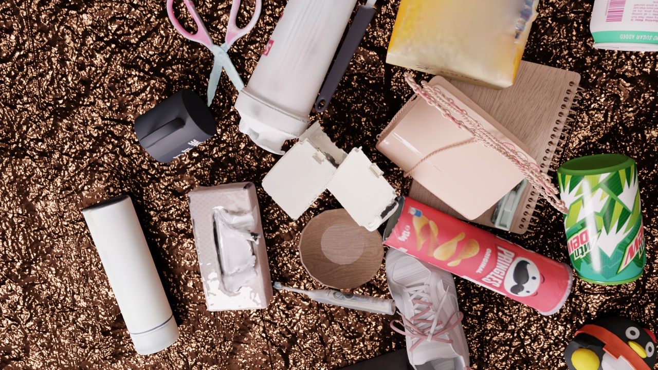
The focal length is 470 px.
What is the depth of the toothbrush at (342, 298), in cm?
65.9
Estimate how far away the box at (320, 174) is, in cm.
53.5
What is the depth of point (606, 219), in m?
0.54
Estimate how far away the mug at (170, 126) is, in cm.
60.8
